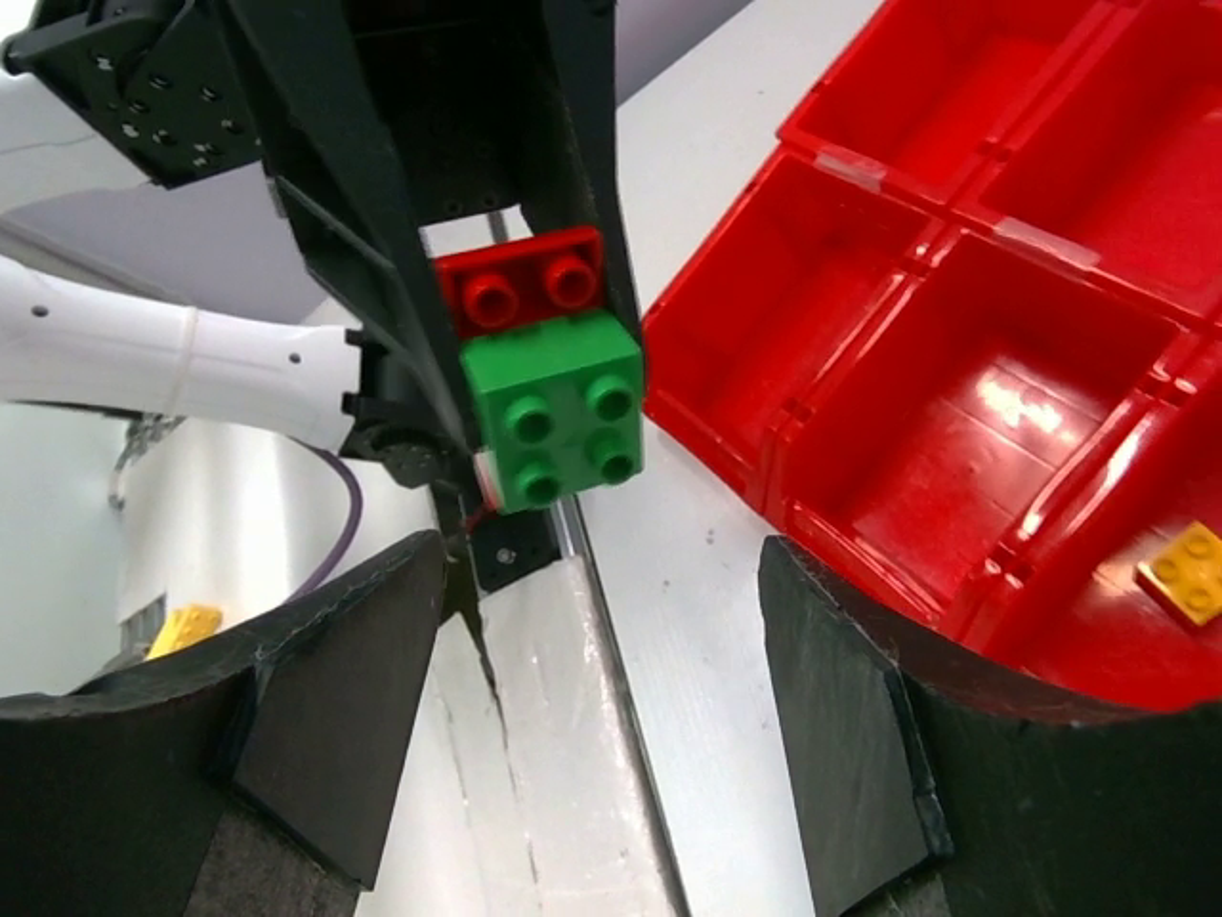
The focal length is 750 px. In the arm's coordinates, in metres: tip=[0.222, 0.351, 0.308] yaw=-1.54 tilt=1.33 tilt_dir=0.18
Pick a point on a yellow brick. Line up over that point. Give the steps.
Yellow brick: pixel (1180, 574)
Where the gripper would land: (923, 688)
Gap right in the picture ≈ 0.116 m
Gap up in the picture ≈ 0.037 m
Picture right, in the arm's axes = (cos(yaw), sin(yaw)) = (cos(-1.54), sin(-1.54)) = (0.031, -1.000)
Picture up, in the arm's axes = (-sin(yaw), cos(yaw)) = (1.000, 0.031)
Move = gap right × picture right + gap up × picture up = 0.116 × (0.031, -1.000) + 0.037 × (1.000, 0.031) = (0.041, -0.115) m
Goal = tip + move = (0.222, 0.351) + (0.041, -0.115) = (0.263, 0.236) m
Distance to move = √(0.041² + (-0.115)²) = 0.122 m
Lined up already (within 0.02 m)? 0.122 ≥ 0.02, so no
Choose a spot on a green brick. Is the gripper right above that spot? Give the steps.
Green brick: pixel (558, 386)
Where the gripper would land: (923, 688)
Gap right in the picture ≈ 0.005 m (as if seen from straight overhead; perspective puts the point's pixel left of the landing spot)
Gap up in the picture ≈ 0.025 m
Picture right, in the arm's axes = (cos(yaw), sin(yaw)) = (cos(-1.54), sin(-1.54)) = (0.031, -1.000)
Picture up, in the arm's axes = (-sin(yaw), cos(yaw)) = (1.000, 0.031)
Move = gap right × picture right + gap up × picture up = 0.005 × (0.031, -1.000) + 0.025 × (1.000, 0.031) = (0.025, -0.004) m
Goal = tip + move = (0.222, 0.351) + (0.025, -0.004) = (0.247, 0.347) m
Distance to move = √(0.025² + (-0.004)²) = 0.025 m
Lined up (within 0.02 m)? 0.025 ≥ 0.02, so no
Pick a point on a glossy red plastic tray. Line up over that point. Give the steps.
Glossy red plastic tray: pixel (936, 344)
Where the gripper would land: (923, 688)
Gap right in the picture ≈ 0.039 m
Gap up in the picture ≈ 0.169 m
Picture right, in the arm's axes = (cos(yaw), sin(yaw)) = (cos(-1.54), sin(-1.54)) = (0.031, -1.000)
Picture up, in the arm's axes = (-sin(yaw), cos(yaw)) = (1.000, 0.031)
Move = gap right × picture right + gap up × picture up = 0.039 × (0.031, -1.000) + 0.169 × (1.000, 0.031) = (0.170, -0.034) m
Goal = tip + move = (0.222, 0.351) + (0.170, -0.034) = (0.392, 0.317) m
Distance to move = √(0.170² + (-0.034)²) = 0.173 m
Lined up already (within 0.02 m)? 0.173 ≥ 0.02, so no
